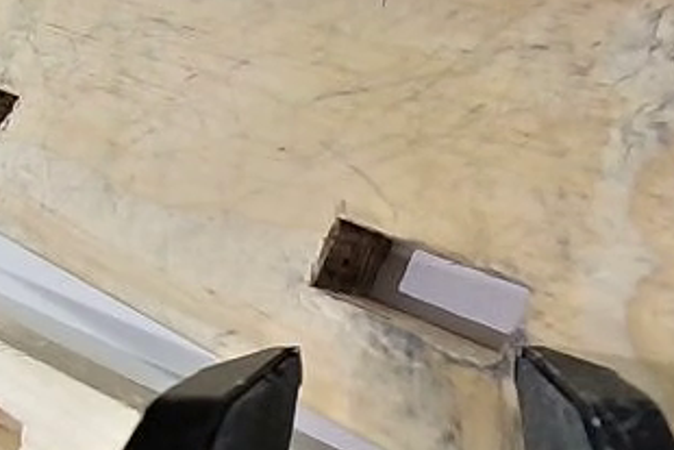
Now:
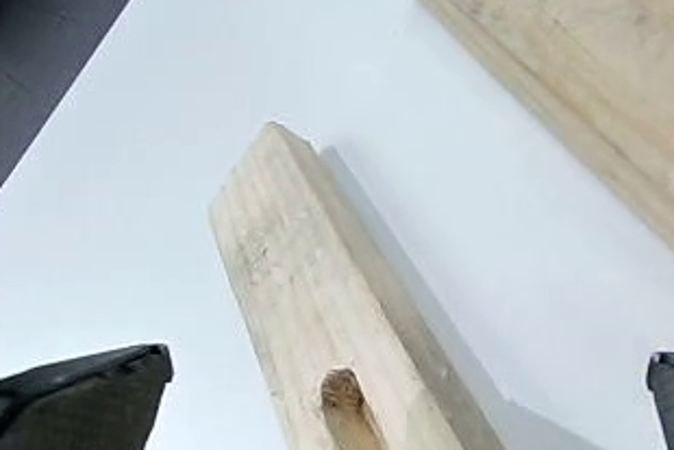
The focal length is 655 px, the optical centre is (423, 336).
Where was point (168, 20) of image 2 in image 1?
out of view
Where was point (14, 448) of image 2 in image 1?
on the gripper
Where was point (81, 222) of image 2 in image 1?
out of view
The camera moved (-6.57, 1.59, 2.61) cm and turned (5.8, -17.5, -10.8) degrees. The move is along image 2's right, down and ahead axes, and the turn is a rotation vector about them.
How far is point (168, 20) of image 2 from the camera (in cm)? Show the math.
Same point in image 1: out of view, so can't triangulate
Estimated depth: about 34.4 cm
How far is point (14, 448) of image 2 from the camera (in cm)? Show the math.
Same point in image 1: it moves with the camera, so can't triangulate
Estimated depth: about 6.2 cm
